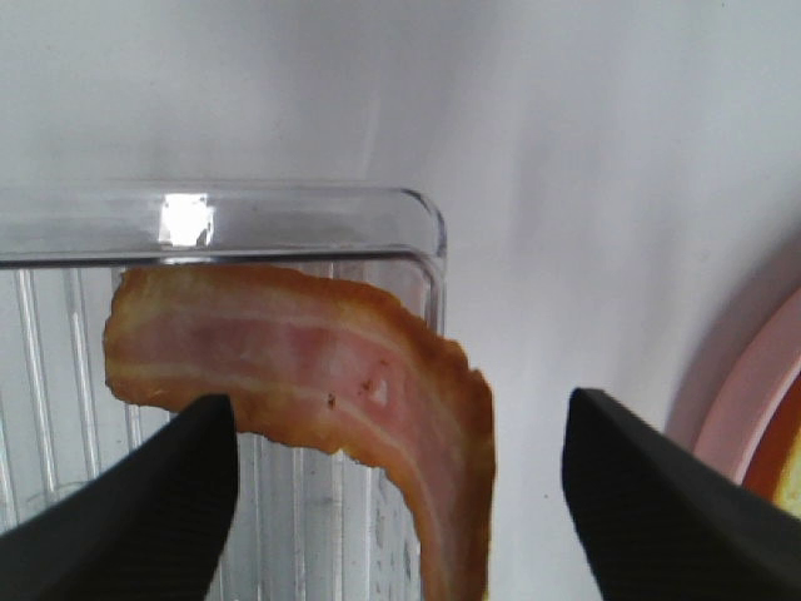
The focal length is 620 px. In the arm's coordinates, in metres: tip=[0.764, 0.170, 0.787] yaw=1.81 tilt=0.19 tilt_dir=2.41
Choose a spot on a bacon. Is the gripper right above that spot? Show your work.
Bacon: pixel (323, 366)
Going straight down, the gripper lands at: (380, 384)
Gap right in the picture: about -0.012 m
Gap up in the picture: about -0.002 m
Picture right, in the arm's axes = (cos(yaw), sin(yaw)) = (cos(1.81), sin(1.81)) = (-0.237, 0.972)
Picture up, in the arm's axes = (-sin(yaw), cos(yaw)) = (-0.972, -0.237)
Move = gap right * picture right + gap up * picture up = -0.012 * (-0.237, 0.972) + (-0.002) * (-0.972, -0.237) = (0.005, -0.011) m
Target = tip + move = (0.764, 0.170) + (0.005, -0.011) = (0.769, 0.159) m
Length of the move = sqrt(0.005^2 + (-0.011)^2) = 0.012 m
Lined up (within 0.02 m)? 0.012 < 0.02, so yes
